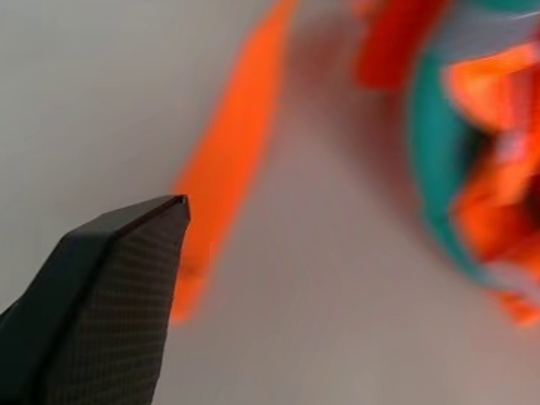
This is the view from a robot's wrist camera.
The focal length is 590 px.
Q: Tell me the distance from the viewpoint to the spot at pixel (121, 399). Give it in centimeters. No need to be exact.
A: 8 cm from the camera.
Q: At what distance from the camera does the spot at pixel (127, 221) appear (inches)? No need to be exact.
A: Roughly 3 in.
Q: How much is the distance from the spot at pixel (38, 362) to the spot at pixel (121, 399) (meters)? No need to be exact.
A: About 0.02 m, straight-line.
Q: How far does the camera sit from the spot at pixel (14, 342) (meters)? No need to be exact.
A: 0.06 m from the camera.
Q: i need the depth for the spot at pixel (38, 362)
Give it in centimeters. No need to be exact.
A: About 6 cm.
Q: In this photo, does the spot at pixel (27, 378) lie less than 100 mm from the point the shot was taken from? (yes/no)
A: yes
